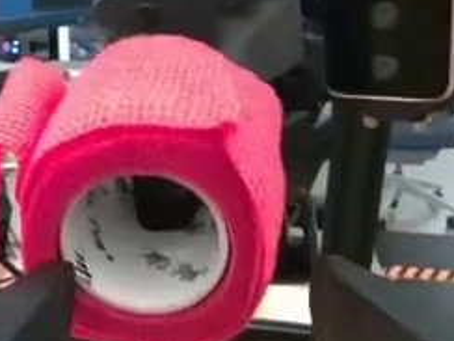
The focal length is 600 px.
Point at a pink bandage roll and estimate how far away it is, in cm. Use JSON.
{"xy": [164, 114], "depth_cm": 9.1}
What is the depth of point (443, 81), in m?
0.192
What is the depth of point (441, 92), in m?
0.194
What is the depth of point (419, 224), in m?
2.997
